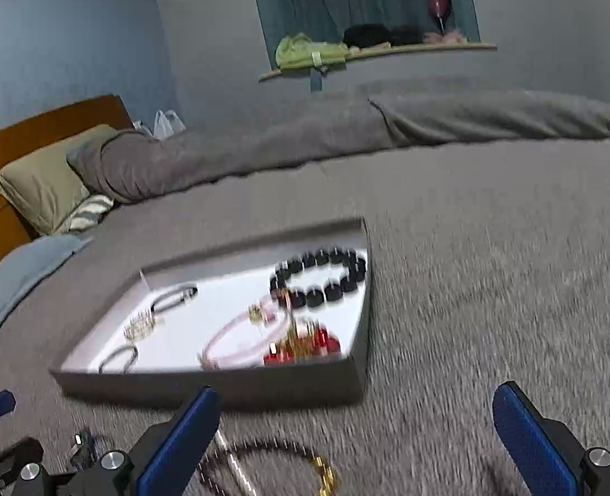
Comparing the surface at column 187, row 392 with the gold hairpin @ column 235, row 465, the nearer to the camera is the gold hairpin @ column 235, row 465.
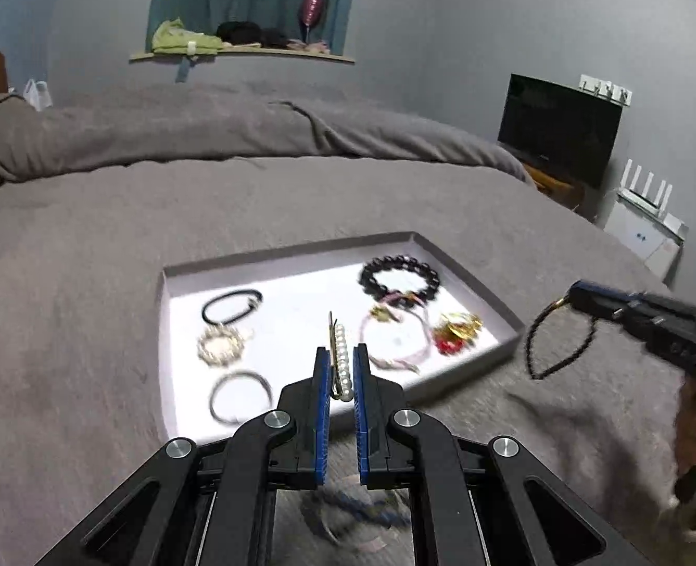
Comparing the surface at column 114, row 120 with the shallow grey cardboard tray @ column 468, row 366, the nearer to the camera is the shallow grey cardboard tray @ column 468, row 366.
